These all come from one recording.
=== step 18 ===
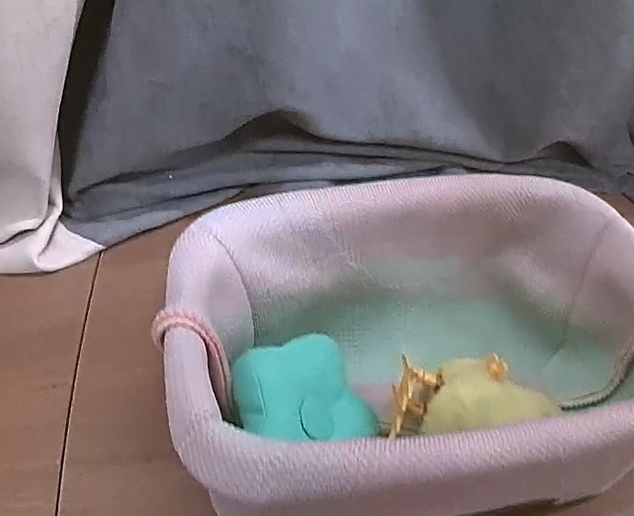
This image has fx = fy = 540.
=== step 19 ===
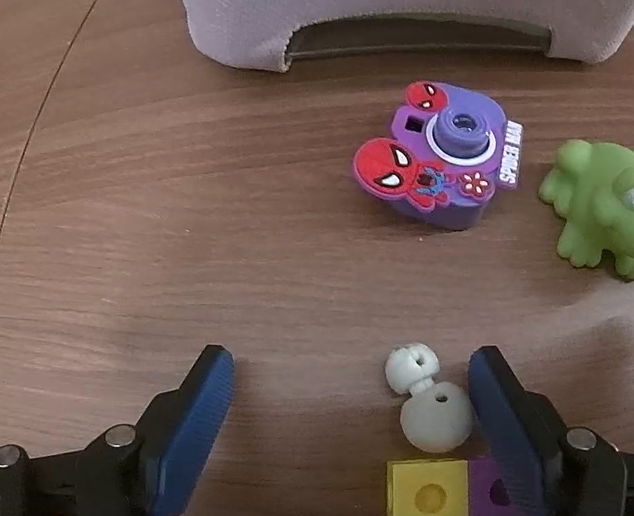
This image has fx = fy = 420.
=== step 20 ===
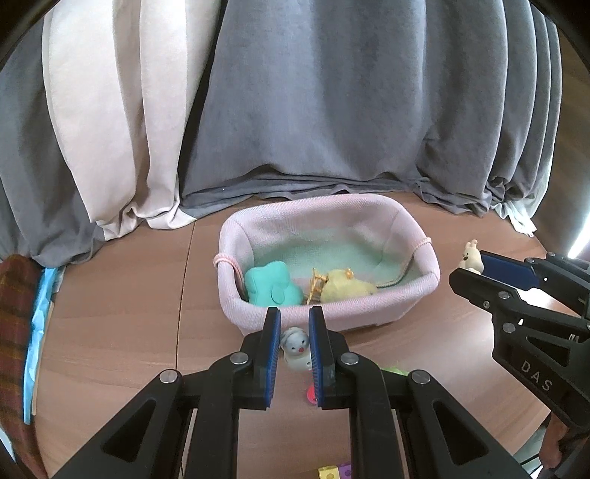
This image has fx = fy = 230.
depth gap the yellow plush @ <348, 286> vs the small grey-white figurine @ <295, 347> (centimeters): 12.0
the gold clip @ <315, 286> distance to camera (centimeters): 26.1
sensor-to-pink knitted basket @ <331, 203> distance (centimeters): 28.3
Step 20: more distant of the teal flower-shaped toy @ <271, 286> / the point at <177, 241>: point at <177, 241>
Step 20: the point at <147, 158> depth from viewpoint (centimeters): 34.3
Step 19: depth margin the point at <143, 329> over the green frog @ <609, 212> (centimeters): 2.9
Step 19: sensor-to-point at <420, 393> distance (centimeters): 11.2
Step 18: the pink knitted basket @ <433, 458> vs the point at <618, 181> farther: point at <618, 181>
